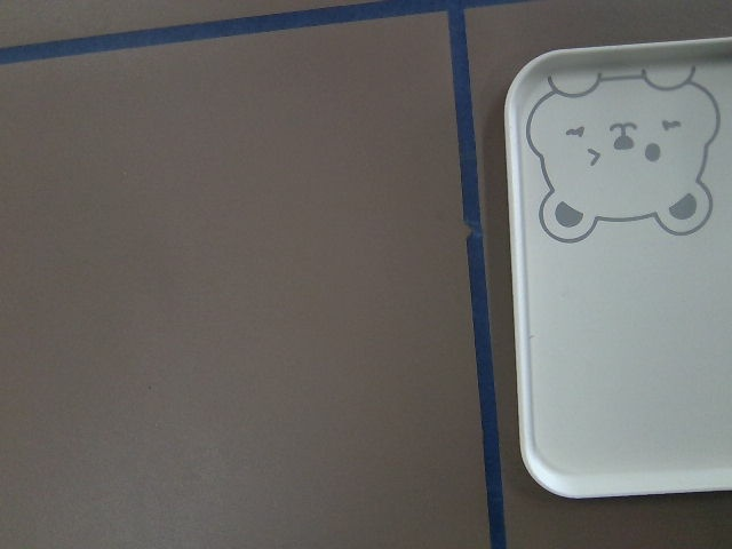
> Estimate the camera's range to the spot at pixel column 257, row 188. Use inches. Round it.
13 in
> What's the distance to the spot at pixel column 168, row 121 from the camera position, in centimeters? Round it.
33 cm
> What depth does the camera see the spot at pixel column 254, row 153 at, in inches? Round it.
13 in
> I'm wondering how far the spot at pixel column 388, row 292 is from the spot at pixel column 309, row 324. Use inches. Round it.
2 in
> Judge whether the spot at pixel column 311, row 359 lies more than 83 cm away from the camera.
no
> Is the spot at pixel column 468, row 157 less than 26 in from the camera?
yes
